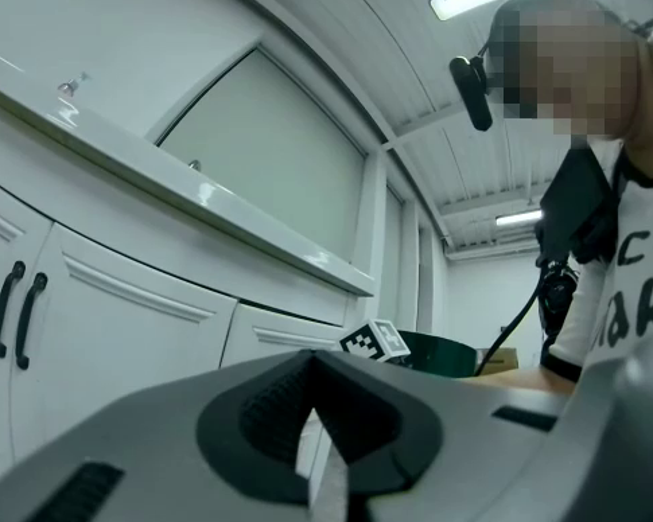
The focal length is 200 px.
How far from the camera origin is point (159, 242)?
231 mm

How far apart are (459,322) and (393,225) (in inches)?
101.07

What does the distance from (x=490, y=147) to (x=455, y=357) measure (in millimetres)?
2562

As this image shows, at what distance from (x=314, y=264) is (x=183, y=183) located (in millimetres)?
266

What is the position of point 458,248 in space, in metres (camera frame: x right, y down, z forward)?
(2.868, -0.255, 4.007)

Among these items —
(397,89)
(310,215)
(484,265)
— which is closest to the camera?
(310,215)

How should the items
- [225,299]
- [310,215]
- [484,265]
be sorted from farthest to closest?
[484,265]
[310,215]
[225,299]

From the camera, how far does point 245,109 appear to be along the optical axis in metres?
1.05

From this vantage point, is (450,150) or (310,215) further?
(450,150)

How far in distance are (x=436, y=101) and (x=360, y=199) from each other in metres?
1.35

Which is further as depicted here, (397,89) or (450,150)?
(450,150)

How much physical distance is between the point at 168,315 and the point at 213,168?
93.9 cm

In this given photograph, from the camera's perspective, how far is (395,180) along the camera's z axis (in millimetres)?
2473

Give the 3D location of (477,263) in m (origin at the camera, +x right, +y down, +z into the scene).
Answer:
(3.123, 0.068, 3.703)

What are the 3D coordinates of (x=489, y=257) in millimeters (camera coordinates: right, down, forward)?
(3346, -38, 3579)

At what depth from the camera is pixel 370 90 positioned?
1.66 metres

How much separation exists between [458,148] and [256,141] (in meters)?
2.35

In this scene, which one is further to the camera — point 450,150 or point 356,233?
point 450,150

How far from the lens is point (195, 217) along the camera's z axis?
0.27 metres

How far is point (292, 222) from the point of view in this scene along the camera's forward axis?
1282 mm

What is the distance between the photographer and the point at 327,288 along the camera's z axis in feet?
1.58

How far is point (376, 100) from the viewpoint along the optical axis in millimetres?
1753

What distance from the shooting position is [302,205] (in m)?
1.36
